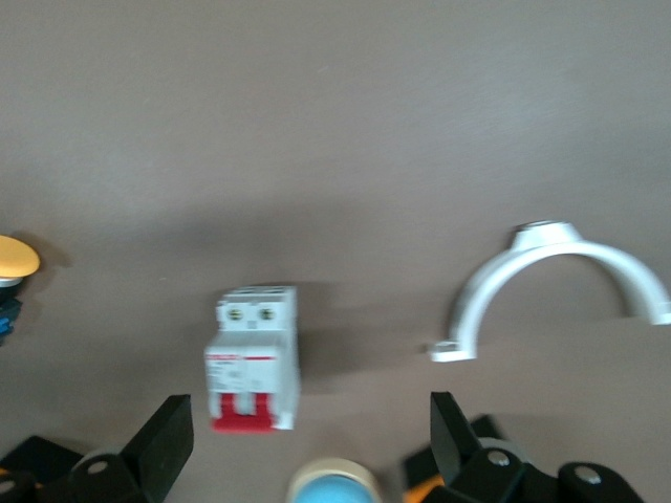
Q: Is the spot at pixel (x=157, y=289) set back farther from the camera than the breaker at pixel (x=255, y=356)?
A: Yes.
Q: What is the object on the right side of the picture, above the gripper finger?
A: It's a smooth, pale grey or white part shaped like an arch.
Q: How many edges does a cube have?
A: A cube has twelve edges.
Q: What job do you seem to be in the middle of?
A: I seem to be moving my open gripper over some parts on a flat surface, perhaps to pick one up.
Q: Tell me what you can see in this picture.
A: A white circuit breaker with red switches, a pale arch-shaped part, a round yellow-topped item and a round blue-topped item are spread over a plain grey-brown surface, with black gripper fingers at the bottom.
